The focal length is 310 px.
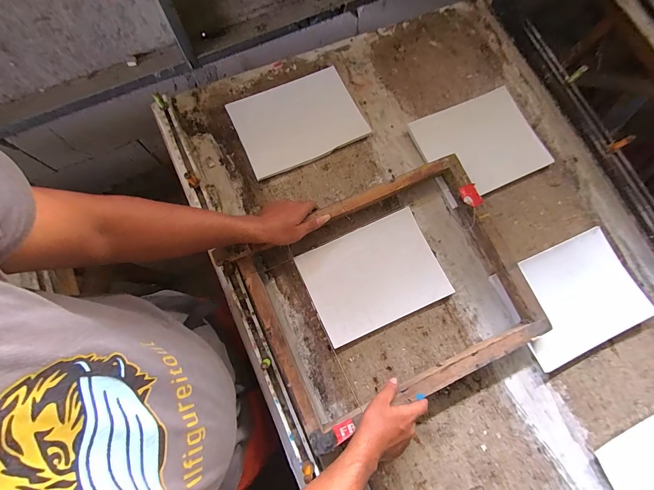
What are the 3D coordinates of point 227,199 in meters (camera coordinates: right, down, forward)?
(-0.210, -0.095, 0.655)

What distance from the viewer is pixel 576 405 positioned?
0.60 meters

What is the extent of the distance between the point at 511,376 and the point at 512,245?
26.9 centimetres

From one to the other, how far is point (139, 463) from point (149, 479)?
0.69 inches

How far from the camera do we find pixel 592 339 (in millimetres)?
613

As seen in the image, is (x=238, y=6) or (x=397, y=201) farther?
(x=238, y=6)

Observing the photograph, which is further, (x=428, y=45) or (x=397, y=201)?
(x=428, y=45)

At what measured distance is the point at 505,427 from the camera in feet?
1.95

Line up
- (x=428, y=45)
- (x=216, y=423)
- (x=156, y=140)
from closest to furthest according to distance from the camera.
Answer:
1. (x=216, y=423)
2. (x=428, y=45)
3. (x=156, y=140)

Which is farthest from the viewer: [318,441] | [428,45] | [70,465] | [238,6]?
[238,6]

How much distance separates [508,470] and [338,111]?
2.541 feet

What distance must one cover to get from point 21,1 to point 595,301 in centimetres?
136.8

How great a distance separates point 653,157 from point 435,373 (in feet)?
4.34

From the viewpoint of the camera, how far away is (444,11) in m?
0.77

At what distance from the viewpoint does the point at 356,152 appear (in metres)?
0.70

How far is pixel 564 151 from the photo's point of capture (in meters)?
0.71

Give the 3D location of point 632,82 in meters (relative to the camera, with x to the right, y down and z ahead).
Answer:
(1.160, -0.616, 1.181)

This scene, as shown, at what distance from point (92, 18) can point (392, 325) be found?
1010mm

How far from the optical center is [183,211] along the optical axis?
471 mm

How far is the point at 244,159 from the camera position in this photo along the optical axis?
0.67 meters

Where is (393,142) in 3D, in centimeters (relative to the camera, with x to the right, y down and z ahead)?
(15.0, -23.2, 70.4)

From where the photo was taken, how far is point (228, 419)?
0.42 m

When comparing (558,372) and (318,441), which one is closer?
(318,441)
